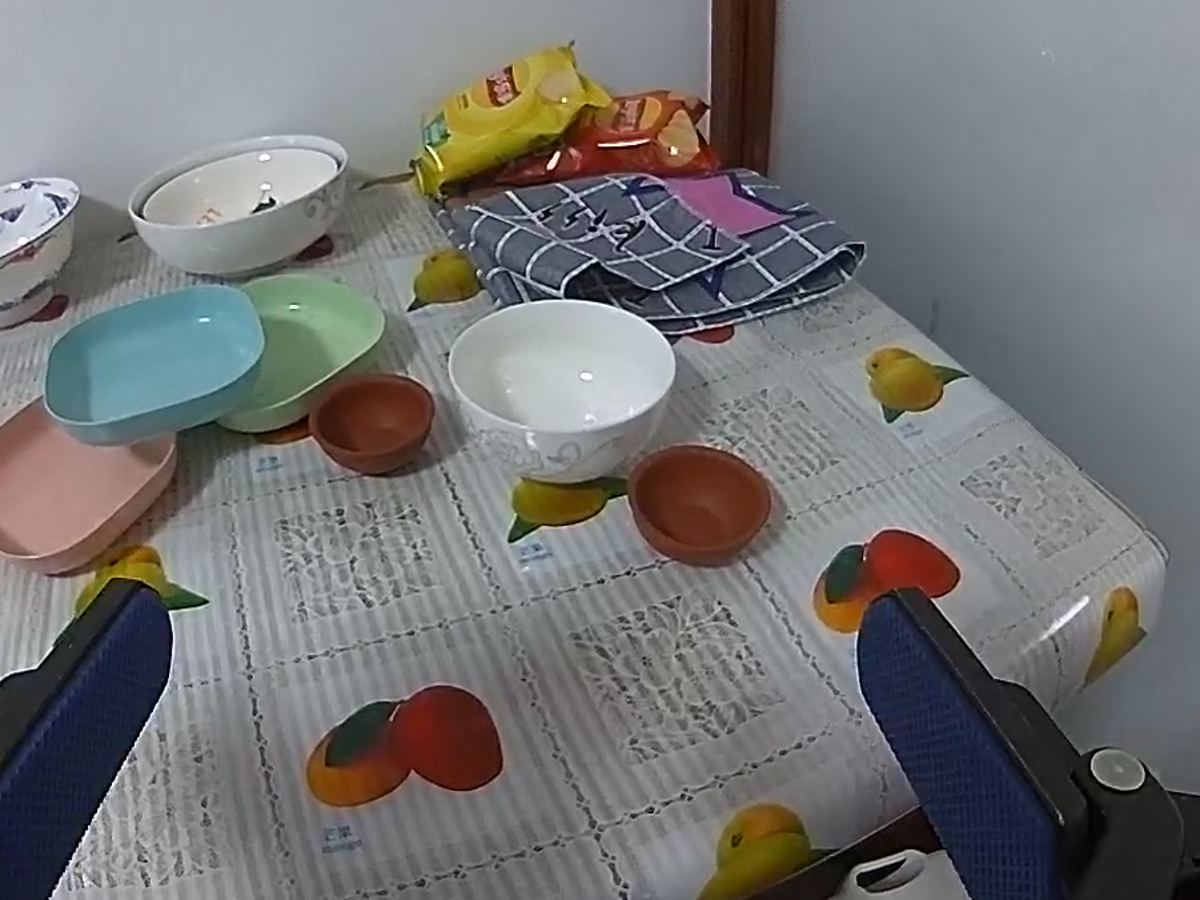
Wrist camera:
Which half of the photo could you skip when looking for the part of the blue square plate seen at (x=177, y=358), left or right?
right
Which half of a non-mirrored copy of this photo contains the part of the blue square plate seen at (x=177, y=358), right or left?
left
